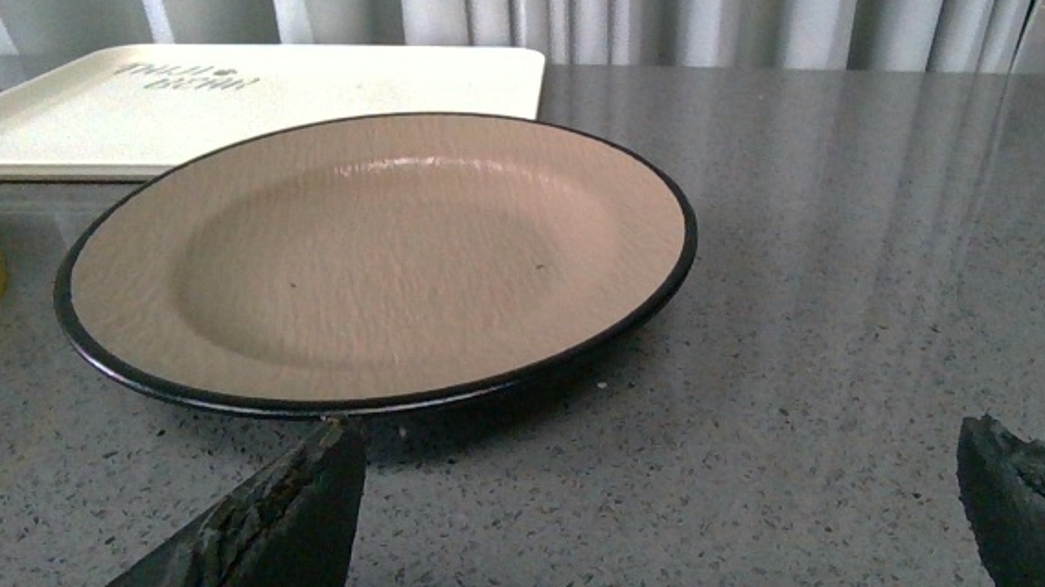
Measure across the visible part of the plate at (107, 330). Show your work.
Actual size ≈ 21.2 cm
Edges: (54, 286), (695, 242)
Size in the image = √((695 - 54)² + (286 - 242)²) = 643 px
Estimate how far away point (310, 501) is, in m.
0.09
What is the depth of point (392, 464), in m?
0.23
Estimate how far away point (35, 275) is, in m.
0.34
